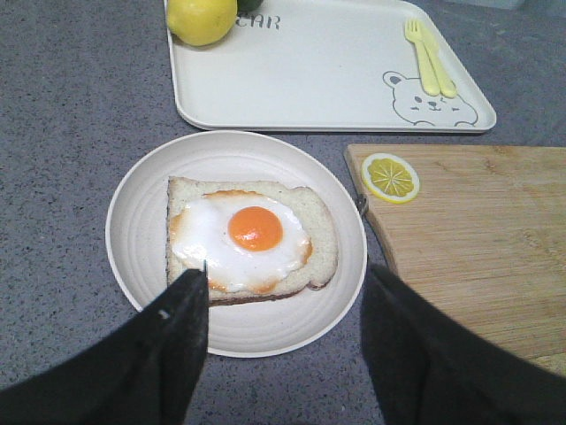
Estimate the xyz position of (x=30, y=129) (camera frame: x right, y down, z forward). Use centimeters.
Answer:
(-21.5, -5.3, 37.1)

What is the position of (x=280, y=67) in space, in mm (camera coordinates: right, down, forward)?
(-3, -145, 505)

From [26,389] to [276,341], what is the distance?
24.9 cm

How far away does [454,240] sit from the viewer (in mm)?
388

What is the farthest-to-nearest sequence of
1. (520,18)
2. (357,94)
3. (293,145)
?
(520,18) → (357,94) → (293,145)

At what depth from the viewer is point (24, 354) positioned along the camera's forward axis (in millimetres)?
269

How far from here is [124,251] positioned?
30.8 cm

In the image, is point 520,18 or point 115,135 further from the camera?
point 520,18

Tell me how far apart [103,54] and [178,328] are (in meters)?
0.429

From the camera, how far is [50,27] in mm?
454

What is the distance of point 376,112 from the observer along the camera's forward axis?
1.628 feet

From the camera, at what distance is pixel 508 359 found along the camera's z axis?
7.3 centimetres

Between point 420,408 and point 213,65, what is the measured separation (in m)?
0.444

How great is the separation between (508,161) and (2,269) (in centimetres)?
47.6

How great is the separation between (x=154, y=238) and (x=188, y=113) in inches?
5.62

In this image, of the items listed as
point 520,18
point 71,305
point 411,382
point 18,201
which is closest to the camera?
point 411,382

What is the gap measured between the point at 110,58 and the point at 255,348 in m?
0.327

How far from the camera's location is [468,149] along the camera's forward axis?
1.543ft

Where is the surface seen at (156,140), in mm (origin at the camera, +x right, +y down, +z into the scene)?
(-116, -48, 397)

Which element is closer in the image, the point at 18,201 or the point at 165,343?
the point at 165,343

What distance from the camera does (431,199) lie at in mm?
413

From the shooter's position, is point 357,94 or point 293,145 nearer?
point 293,145

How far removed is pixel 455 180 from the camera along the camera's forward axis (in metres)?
0.437
